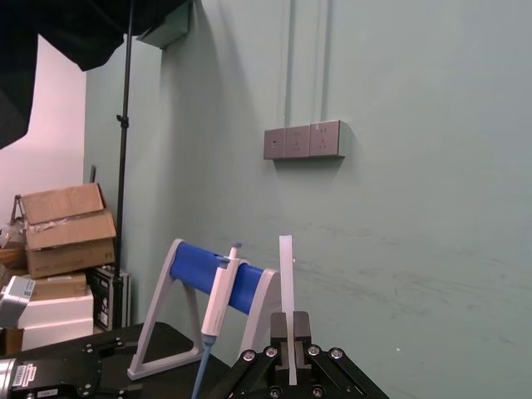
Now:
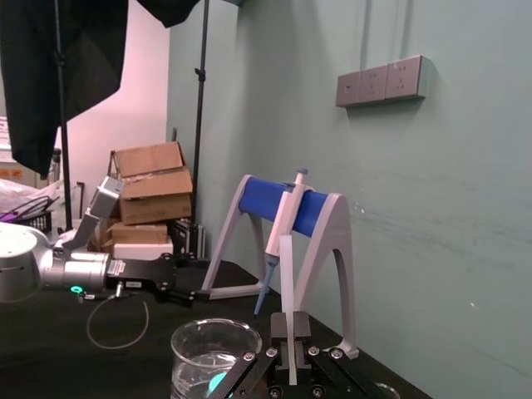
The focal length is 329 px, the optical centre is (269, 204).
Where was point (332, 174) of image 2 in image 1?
[263, 223]
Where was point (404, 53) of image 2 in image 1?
[324, 115]
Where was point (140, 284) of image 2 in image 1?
[55, 392]
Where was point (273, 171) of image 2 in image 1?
[203, 218]
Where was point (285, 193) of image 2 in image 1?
[219, 269]
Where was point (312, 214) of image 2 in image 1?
[247, 289]
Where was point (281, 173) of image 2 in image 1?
[211, 220]
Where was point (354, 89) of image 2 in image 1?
[280, 144]
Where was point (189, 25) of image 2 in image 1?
[109, 61]
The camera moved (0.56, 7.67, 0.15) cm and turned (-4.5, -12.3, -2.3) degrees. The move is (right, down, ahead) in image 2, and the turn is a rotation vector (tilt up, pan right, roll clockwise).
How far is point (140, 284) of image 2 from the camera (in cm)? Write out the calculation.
Same point in image 1: (55, 392)
Lens distortion: small
With the camera's turn undone = (55, 392) rotated by (4.5, 12.3, 2.3) degrees = (144, 336)
Disparity in y = 336 - 284 = 52 px
Pixels from centre = 336 - 204 = 132 px
Depth = (focal length * move down - pixels from centre * move ahead) / disparity = (329 * 7.67 - 132 * 0.15) / 52 = (2523.43 - 19.8) / 52 = 2503.63 / 52 = 48.1 cm
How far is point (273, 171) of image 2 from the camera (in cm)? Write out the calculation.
Same point in image 1: (203, 218)
Lens distortion: small
With the camera's turn undone = (203, 218) rotated by (4.5, 12.3, 2.3) degrees = (275, 191)
Disparity in y = 191 - 171 = 20 px
Pixels from centre = 191 - 204 = -13 px
Depth = (focal length * move down - pixels from centre * move ahead) / disparity = (329 * 7.67 - (-13) * 0.15) / 20 = (2523.43 - (-1.95)) / 20 = 2525.38 / 20 = 126.3 cm
